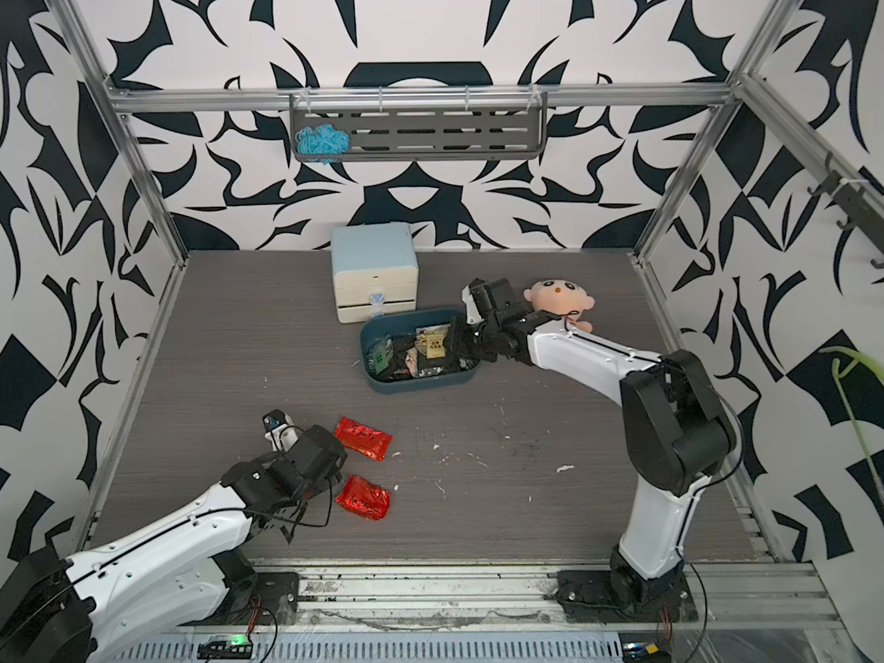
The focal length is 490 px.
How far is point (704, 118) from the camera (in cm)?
98.9
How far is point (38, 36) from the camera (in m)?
0.778
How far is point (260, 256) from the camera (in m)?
1.254
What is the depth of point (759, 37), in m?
0.850
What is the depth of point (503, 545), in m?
0.809
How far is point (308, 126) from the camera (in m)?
0.941
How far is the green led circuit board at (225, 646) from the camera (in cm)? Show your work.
Edges: (197, 646), (253, 646)
True span ≈ 8.3 cm
Apparent span = 253 - 197 = 56 px
Distance from the camera = focal length · true span / apparent span = 490 · 8.3 / 56 = 72.6 cm
